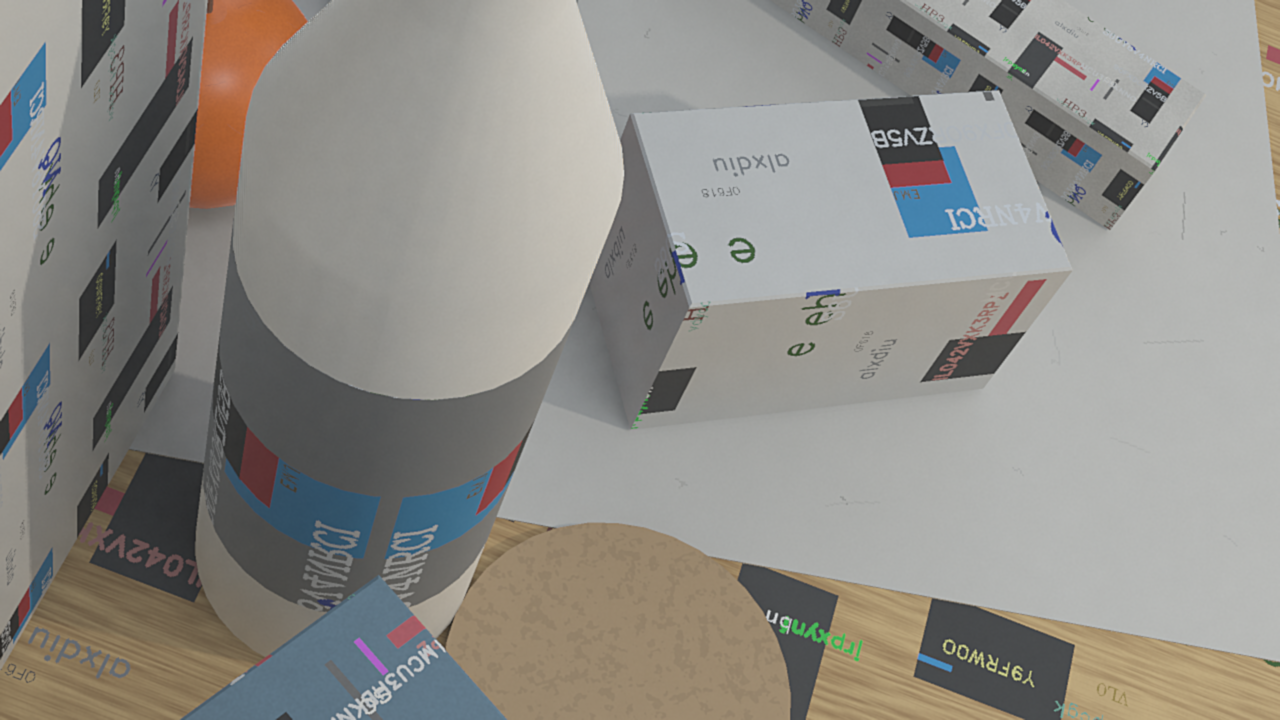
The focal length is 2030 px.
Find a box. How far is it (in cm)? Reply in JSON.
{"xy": [820, 255], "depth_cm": 56.1}
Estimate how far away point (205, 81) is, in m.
0.553
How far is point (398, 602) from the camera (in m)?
0.367
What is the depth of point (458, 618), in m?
0.552
